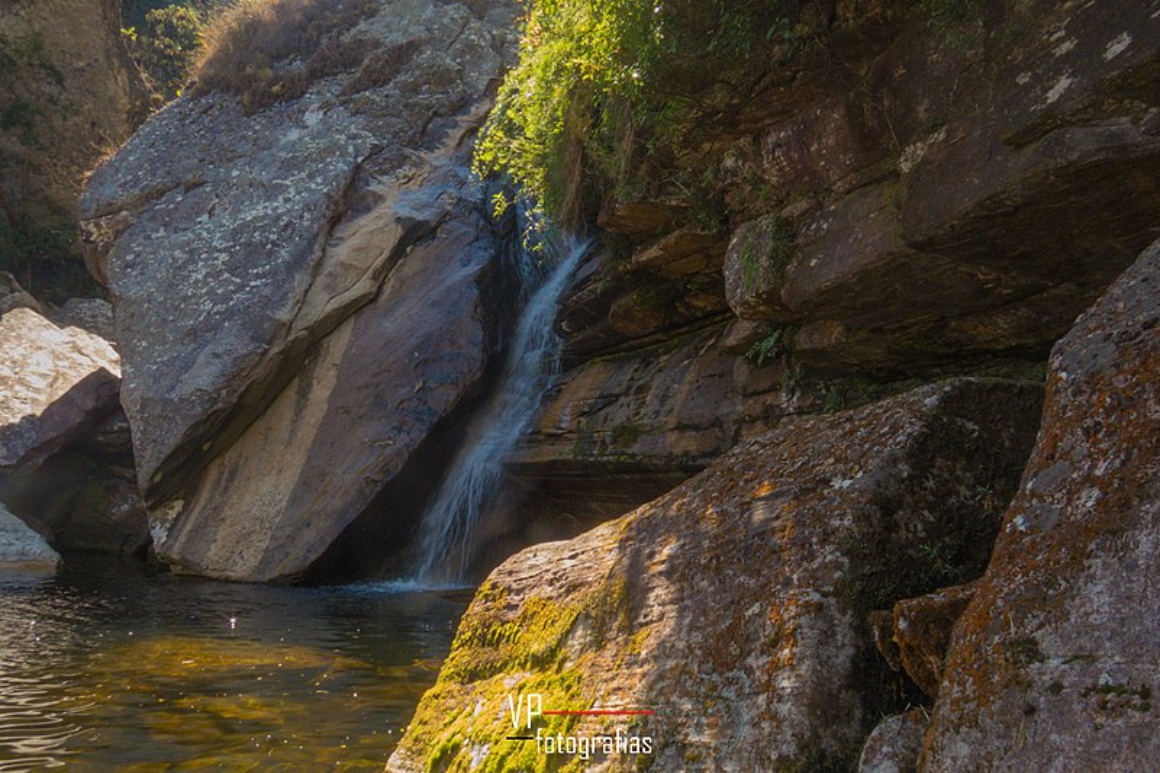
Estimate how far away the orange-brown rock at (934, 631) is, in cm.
252.5
